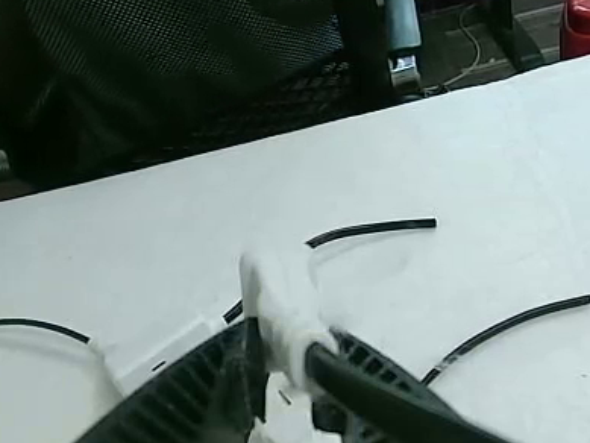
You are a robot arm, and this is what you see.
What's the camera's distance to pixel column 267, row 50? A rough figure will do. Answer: about 0.68 meters
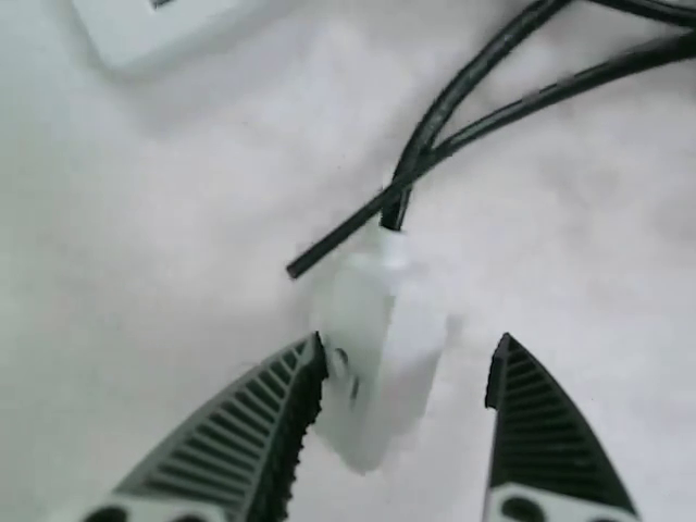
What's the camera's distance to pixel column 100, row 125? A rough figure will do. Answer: about 0.12 meters
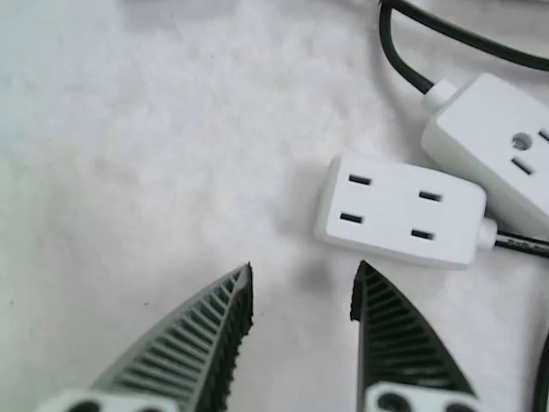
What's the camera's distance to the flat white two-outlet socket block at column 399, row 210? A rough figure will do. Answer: about 0.12 meters
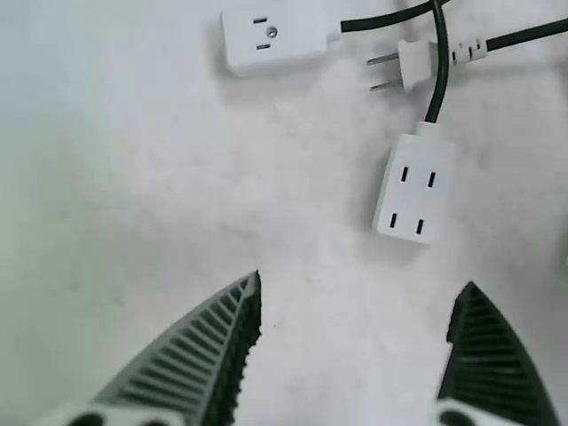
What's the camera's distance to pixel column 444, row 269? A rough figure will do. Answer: about 0.20 meters
